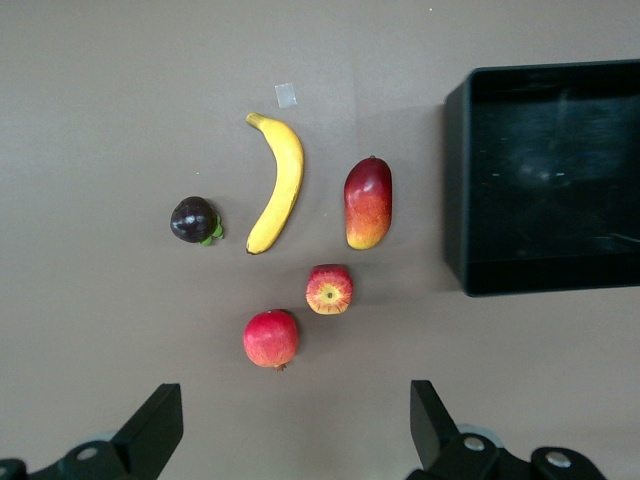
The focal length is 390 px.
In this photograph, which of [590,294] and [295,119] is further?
[590,294]

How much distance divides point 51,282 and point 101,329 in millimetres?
103

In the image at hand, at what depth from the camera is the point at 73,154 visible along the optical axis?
54.6 centimetres

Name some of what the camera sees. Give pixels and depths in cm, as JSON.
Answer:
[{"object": "banana", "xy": [281, 180], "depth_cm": 51.1}, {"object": "apple", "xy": [330, 289], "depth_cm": 51.1}, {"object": "box", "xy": [455, 190], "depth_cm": 47.5}]

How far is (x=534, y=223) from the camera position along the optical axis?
54.3cm

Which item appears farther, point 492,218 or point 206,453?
point 206,453

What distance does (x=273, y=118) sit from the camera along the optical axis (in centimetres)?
52.8

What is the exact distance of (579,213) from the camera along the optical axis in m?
0.539

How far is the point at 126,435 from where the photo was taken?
11.4 cm

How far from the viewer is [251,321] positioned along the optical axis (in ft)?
1.793

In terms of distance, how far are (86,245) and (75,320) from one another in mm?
124

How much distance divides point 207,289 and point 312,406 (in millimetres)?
249

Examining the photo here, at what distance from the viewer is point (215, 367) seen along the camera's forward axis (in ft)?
1.991

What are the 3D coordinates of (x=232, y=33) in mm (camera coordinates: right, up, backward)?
(-120, 279, -508)

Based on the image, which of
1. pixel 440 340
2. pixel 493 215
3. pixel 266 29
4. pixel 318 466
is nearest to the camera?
pixel 266 29

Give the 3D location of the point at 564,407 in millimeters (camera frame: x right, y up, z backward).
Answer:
(377, -255, -600)

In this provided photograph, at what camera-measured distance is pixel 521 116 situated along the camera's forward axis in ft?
1.691

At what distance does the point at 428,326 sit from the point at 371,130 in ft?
0.978
